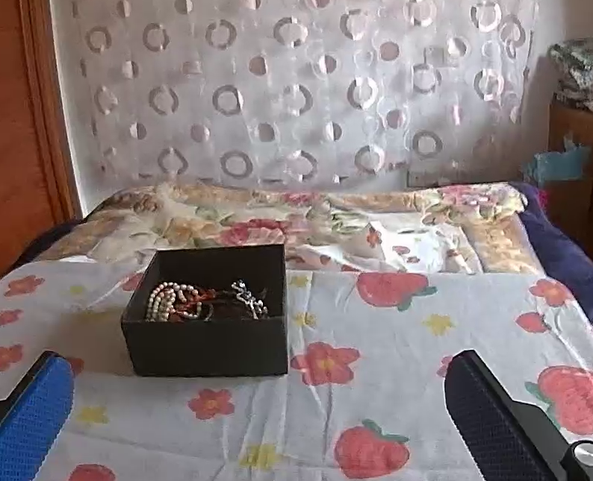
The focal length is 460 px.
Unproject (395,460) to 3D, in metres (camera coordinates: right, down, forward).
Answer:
(0.066, 0.142, 0.270)

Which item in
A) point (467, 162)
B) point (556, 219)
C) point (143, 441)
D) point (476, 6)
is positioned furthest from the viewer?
point (467, 162)

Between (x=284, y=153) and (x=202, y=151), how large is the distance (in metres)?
0.406

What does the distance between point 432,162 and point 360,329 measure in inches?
74.70

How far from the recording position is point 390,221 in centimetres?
129.9

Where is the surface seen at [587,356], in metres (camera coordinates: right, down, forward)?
(0.255, 0.101, 0.335)

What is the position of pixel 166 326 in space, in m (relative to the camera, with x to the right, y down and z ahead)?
(-0.096, 0.065, 0.331)

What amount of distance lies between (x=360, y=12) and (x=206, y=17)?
0.714m

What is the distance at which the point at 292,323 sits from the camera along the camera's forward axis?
0.422 m

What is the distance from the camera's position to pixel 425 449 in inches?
10.82

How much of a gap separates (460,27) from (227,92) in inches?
45.13

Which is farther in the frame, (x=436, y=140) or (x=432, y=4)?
(x=436, y=140)

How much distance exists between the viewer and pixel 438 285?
46.1 centimetres

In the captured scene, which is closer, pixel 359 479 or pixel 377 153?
pixel 359 479

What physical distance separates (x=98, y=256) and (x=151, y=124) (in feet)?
4.208

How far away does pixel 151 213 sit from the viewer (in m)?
1.341

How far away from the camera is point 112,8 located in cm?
193.4

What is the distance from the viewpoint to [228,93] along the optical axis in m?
2.091

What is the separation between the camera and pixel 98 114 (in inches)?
85.37

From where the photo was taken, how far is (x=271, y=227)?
131.2 centimetres

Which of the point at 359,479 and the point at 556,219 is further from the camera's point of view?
the point at 556,219

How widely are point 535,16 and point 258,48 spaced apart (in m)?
1.354

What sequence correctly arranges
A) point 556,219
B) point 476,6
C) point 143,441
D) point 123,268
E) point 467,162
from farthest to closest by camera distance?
point 467,162 → point 476,6 → point 556,219 → point 123,268 → point 143,441
